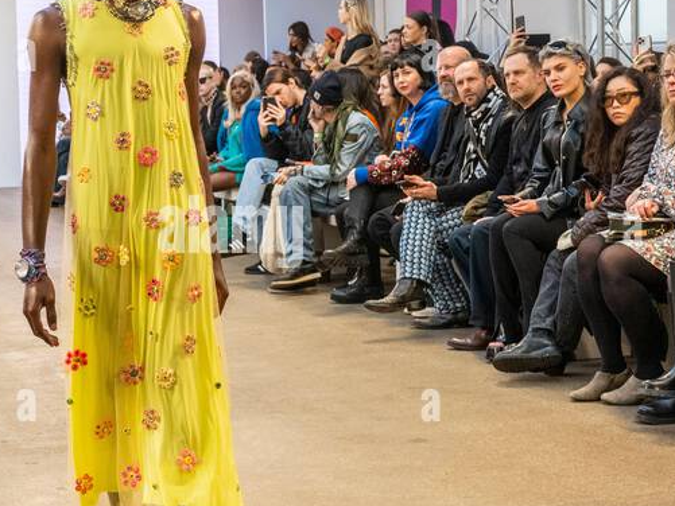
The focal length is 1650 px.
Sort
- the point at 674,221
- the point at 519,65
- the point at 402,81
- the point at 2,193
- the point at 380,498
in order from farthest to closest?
the point at 2,193 → the point at 402,81 → the point at 519,65 → the point at 674,221 → the point at 380,498

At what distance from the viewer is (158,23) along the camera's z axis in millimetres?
2995

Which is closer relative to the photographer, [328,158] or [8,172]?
[328,158]

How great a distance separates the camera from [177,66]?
119 inches

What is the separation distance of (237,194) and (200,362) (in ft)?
20.0

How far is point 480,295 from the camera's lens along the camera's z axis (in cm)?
614

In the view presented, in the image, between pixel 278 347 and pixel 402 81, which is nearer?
pixel 278 347

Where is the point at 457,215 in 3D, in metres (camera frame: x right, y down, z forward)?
(0.47, -0.15, 6.58)

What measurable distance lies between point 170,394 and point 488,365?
2.99 metres

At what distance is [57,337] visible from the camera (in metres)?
3.30

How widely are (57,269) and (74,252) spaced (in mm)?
5516

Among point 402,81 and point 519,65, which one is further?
point 402,81

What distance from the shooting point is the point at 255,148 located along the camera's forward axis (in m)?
8.96

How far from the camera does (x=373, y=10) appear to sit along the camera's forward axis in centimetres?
1719

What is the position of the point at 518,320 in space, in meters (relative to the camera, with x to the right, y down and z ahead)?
(0.64, 0.24, 5.92)

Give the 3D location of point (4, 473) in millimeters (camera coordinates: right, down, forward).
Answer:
(-874, 579, 4283)

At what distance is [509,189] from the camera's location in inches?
247

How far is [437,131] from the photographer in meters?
7.08

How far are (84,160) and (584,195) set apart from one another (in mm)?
3015

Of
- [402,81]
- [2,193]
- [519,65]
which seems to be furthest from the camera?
[2,193]

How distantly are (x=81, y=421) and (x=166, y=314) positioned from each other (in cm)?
29

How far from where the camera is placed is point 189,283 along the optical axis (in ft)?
9.66

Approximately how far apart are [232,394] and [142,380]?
7.56 ft
